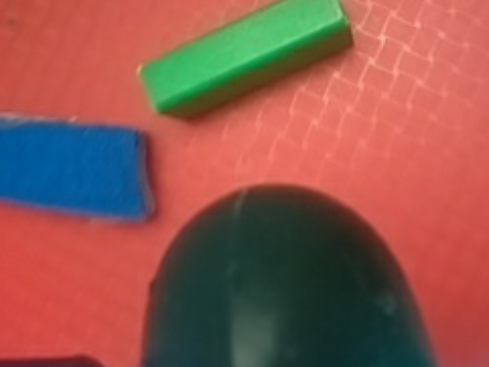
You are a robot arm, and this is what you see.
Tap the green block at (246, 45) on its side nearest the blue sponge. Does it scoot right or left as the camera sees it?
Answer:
Right
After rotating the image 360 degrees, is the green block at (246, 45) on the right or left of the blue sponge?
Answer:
Right
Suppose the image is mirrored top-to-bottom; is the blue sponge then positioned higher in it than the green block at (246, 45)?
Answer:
Yes
